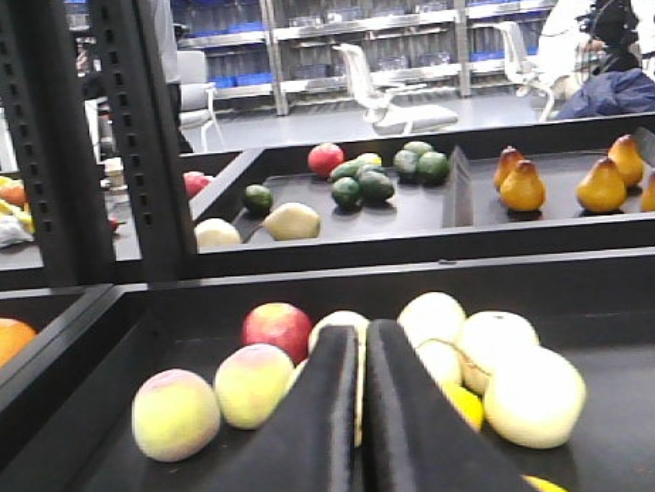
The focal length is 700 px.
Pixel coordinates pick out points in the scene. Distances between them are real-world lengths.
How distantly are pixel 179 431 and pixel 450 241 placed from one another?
17.23 inches

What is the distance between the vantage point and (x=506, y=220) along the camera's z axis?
3.746 ft

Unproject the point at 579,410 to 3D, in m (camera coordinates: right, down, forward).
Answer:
(0.203, 0.133, 0.571)

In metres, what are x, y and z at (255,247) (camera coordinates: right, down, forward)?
(-0.097, 0.002, 0.952)

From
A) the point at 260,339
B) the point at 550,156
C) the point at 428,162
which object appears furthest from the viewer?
the point at 550,156

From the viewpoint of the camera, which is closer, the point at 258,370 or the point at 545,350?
the point at 545,350

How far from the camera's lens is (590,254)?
0.800 metres

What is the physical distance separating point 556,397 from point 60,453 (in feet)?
1.411

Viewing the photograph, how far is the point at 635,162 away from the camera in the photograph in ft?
3.949

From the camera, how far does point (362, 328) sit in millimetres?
690

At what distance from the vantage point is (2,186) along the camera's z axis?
1682 millimetres

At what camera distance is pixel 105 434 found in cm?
70.7

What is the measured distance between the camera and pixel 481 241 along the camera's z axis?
90.8 centimetres

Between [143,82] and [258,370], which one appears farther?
[143,82]

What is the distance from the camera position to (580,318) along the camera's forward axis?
80.3 centimetres

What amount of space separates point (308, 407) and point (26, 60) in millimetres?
866

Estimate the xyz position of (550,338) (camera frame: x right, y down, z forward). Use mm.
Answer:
(244, 101, 767)

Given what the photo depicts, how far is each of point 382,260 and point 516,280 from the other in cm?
19.1

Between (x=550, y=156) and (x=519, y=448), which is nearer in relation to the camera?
(x=519, y=448)

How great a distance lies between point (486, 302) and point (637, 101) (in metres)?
1.054

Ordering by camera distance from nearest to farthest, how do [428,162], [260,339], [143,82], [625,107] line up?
[260,339], [143,82], [428,162], [625,107]

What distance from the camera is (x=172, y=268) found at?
0.895 metres

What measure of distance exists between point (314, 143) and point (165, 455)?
106.2 cm
